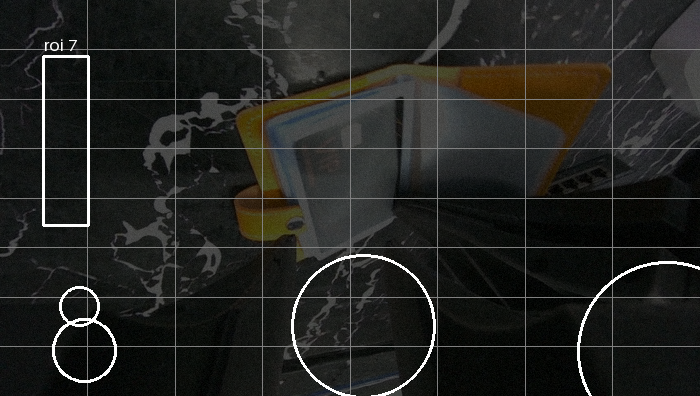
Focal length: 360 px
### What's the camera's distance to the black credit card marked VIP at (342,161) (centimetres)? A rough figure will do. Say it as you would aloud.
sixteen centimetres

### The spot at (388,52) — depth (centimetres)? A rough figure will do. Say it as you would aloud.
fifteen centimetres

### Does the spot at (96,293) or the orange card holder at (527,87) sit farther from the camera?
the spot at (96,293)

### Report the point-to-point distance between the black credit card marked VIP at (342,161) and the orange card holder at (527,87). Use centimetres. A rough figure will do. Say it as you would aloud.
eight centimetres

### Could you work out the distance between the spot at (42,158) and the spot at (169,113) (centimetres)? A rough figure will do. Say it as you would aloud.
five centimetres

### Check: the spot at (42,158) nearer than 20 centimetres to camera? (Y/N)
Y

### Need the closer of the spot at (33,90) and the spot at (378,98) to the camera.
the spot at (33,90)

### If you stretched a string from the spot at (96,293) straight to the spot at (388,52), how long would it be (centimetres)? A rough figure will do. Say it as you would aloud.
eighteen centimetres

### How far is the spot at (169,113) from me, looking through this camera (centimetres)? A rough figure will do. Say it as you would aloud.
thirteen centimetres

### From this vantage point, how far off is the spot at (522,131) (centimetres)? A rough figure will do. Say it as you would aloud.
fourteen centimetres

